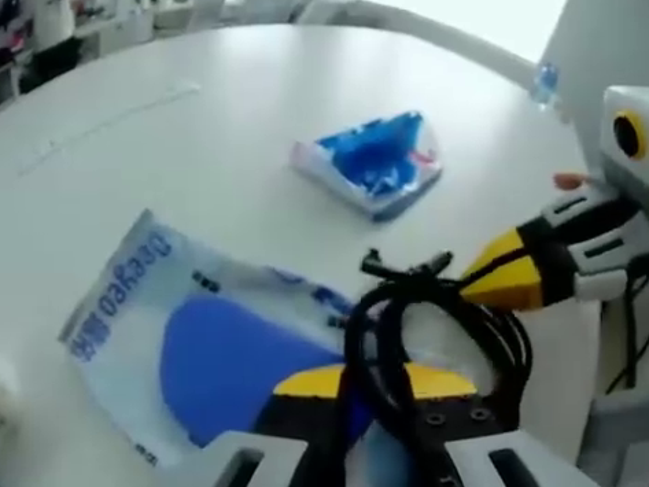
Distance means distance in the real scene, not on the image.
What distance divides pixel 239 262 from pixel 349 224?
9.0 centimetres

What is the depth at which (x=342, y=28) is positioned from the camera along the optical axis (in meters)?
1.092

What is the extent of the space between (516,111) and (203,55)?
0.835 meters

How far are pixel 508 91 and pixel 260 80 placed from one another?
3.328ft

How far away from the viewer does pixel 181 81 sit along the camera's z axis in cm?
38.4

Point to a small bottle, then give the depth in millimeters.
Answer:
(544, 84), 915 millimeters

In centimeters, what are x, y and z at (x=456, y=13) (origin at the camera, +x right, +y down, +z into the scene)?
(90.5, -177.4, 152.7)

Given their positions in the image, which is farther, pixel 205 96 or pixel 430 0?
pixel 430 0

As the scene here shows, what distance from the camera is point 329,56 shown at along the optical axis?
1.921ft

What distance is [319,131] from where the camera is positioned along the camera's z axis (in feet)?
1.018

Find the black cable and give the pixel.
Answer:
(435, 320)

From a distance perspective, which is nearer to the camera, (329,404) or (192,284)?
(329,404)

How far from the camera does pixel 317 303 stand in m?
0.166

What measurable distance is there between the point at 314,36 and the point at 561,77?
174.0cm

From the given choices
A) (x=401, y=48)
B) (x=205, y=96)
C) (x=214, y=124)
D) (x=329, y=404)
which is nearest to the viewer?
(x=329, y=404)

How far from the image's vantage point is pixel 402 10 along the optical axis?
1.772 meters

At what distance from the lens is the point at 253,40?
0.651 m

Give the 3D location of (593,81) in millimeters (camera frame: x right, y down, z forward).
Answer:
(1714, -1113, 1066)

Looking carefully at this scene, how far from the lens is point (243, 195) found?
222 millimetres
